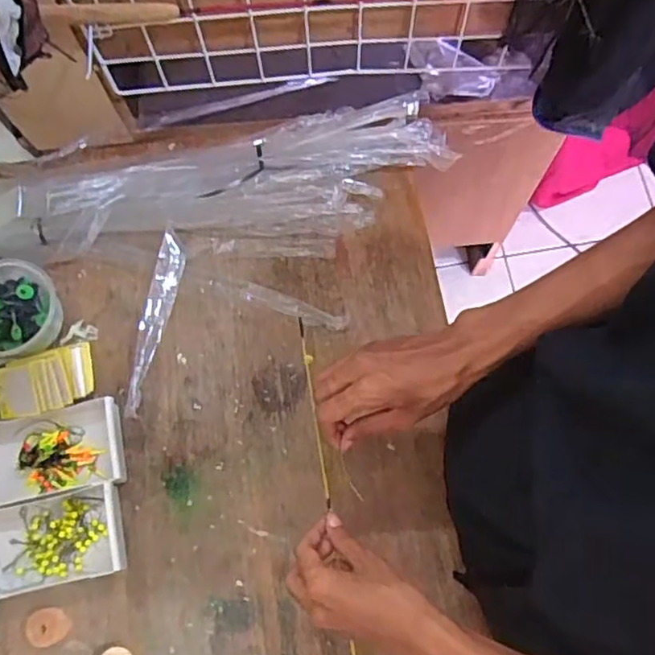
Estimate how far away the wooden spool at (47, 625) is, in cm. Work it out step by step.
Edge pixels: (24, 627), (71, 627)
Real size ≈ 4.5 cm
Size in the image = 71 - 24 = 47 px
Focal length ≈ 620 px
Distance = focal length · real size / size in the image = 620 · 4.5 / 47 = 59.4 cm
